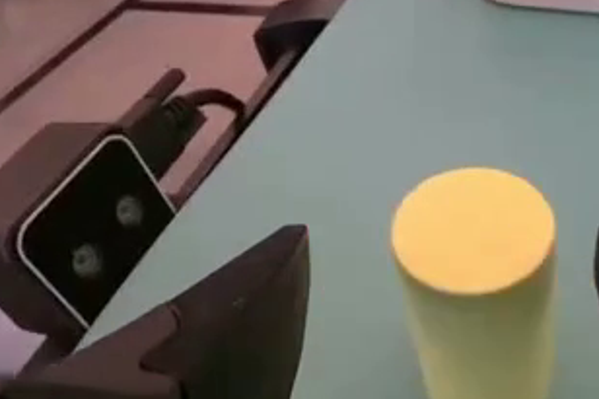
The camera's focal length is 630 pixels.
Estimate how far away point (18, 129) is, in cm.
158.8
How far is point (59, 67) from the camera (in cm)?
180.2
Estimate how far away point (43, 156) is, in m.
0.172
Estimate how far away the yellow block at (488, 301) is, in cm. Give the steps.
True size ≈ 2.7 cm
Opposite edges: (408, 313), (551, 293)
Apparent size = √((551 - 408)² + (313 - 293)²) = 144 px
Depth = focal length × true size / apparent size = 630 × 2.7 / 144 = 11.8 cm
